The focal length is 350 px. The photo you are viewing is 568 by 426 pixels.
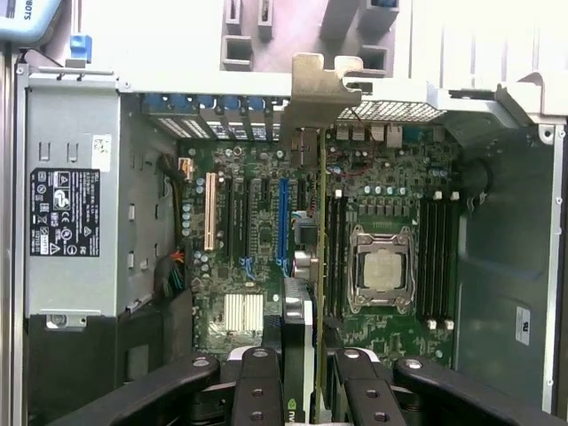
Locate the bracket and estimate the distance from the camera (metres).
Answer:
[315, 89], 0.115 metres

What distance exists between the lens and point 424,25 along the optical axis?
0.42 m

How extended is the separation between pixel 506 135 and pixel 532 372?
195 mm

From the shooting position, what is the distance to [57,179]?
24.9cm

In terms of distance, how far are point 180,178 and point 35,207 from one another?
12.8 cm

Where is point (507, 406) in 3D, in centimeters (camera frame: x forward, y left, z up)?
(7.9, -5.1, -4.4)

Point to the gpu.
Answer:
(309, 266)

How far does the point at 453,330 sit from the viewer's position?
0.41m

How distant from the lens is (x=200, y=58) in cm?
41.2

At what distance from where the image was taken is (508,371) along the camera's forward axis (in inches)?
12.16

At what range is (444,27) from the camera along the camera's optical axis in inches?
16.70

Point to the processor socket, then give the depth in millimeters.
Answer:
(382, 266), 398 millimeters

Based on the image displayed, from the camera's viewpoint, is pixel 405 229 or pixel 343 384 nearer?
pixel 343 384

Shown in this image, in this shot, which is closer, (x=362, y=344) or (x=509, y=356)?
(x=509, y=356)

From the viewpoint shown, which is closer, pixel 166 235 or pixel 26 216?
pixel 26 216

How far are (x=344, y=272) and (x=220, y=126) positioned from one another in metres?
0.21

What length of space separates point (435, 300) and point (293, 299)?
323 mm

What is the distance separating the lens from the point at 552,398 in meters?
0.26

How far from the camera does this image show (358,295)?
401mm

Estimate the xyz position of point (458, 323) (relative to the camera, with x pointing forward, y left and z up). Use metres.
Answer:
(0.401, -0.203, -0.123)
